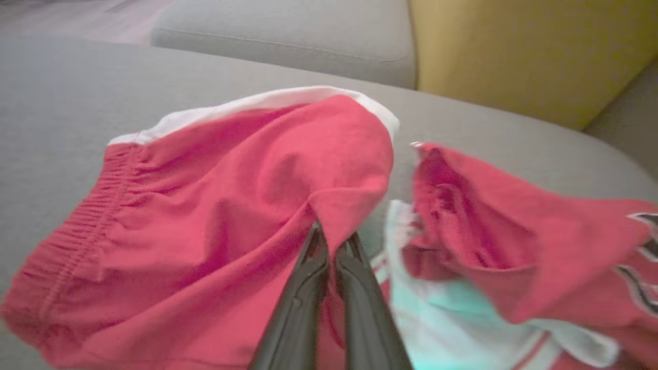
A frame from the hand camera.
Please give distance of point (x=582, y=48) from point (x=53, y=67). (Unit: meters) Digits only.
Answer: 0.710
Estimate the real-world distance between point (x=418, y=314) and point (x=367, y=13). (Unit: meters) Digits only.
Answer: 0.621
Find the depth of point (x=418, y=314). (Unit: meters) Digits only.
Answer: 0.137
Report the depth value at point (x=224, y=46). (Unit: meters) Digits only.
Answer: 0.472
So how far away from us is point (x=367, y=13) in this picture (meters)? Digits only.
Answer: 0.538
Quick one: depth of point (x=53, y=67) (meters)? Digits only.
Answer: 0.295
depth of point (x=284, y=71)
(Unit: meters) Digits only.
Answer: 0.329
